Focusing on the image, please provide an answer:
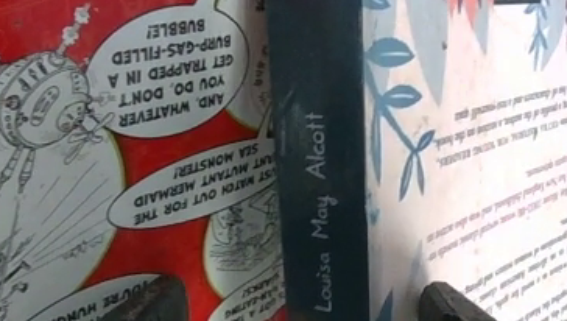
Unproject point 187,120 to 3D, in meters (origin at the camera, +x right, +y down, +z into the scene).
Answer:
(-0.018, -0.007, 0.131)

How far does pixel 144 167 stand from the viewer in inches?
5.08

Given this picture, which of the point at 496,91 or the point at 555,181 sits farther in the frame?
the point at 555,181

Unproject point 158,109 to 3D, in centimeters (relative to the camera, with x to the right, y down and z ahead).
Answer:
(-2.3, -0.9, 12.6)

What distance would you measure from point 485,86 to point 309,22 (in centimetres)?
5.1

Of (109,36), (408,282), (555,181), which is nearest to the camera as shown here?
(109,36)

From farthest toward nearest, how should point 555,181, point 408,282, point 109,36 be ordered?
1. point 555,181
2. point 408,282
3. point 109,36

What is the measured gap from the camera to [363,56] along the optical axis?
120 millimetres

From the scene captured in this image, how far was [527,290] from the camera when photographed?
173 mm

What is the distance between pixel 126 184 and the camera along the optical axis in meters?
0.13

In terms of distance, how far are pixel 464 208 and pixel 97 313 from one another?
83 millimetres

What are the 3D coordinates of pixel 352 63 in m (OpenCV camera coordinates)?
(0.012, -0.017, 0.121)

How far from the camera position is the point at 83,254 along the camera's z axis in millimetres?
129

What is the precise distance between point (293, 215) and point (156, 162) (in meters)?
0.03

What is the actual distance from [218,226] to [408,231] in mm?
41

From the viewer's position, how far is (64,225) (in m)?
0.12

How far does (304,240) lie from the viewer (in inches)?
5.31

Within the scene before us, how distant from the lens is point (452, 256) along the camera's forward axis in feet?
0.49

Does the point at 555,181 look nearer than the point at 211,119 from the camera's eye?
No

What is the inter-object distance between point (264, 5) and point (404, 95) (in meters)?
0.03

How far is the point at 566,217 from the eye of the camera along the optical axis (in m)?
0.18

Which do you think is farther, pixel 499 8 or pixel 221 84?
pixel 499 8
